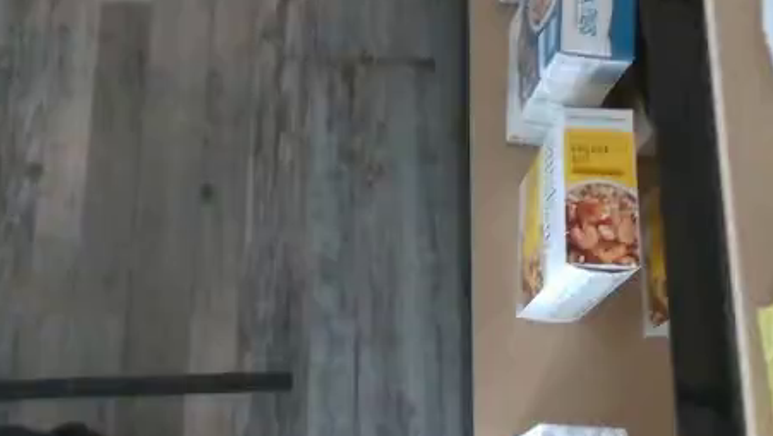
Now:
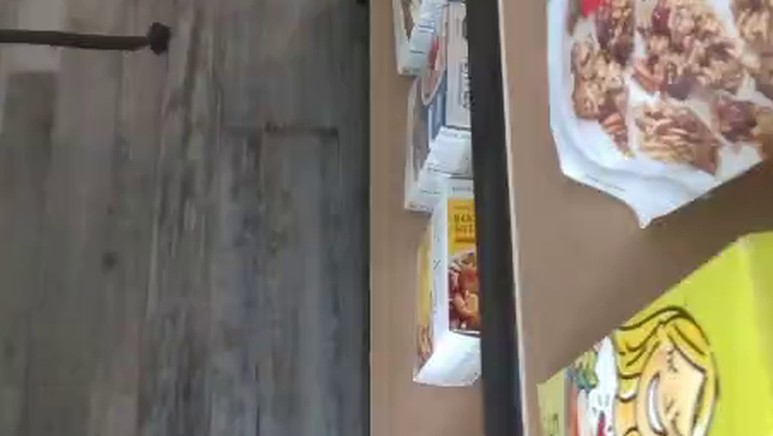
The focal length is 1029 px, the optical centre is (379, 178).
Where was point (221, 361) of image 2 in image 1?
[319, 294]
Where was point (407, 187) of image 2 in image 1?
[509, 119]
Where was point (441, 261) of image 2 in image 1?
[556, 193]
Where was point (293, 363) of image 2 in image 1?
[392, 297]
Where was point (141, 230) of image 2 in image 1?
[237, 162]
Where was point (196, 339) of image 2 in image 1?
[293, 271]
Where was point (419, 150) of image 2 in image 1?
[526, 79]
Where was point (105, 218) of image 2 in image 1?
[201, 150]
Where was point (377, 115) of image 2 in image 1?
[478, 45]
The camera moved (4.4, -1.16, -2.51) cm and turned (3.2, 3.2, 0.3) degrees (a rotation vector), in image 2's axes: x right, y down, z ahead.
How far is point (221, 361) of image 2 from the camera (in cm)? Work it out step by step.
Same point in image 1: (319, 294)
Lens distortion: small
Corrected for the turn = (319, 294) rotated by (-3.2, -3.2, -0.3) degrees = (261, 354)
Parallax in x = 261 - 221 = 40 px
Pixels from centre = 261 - 379 = -118 px
Depth = (focal length * move right - pixels from centre * move ahead) / parallax = (1029 * 4.4 - (-118) * (-2.51)) / 40 = (4527.6 - 296.18) / 40 = 4231.42 / 40 = 105.8 cm
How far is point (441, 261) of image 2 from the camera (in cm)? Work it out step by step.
Same point in image 1: (556, 193)
Lens distortion: small
Corrected for the turn = (556, 193) rotated by (-3.2, -3.2, -0.3) degrees = (498, 249)
Parallax in x = 498 - 441 = 57 px
Pixels from centre = 498 - 379 = 119 px
Depth = (focal length * move right - pixels from centre * move ahead) / parallax = (1029 * 4.4 - 119 * (-2.51)) / 57 = (4527.6 - (-298.69)) / 57 = 4826.29 / 57 = 84.7 cm
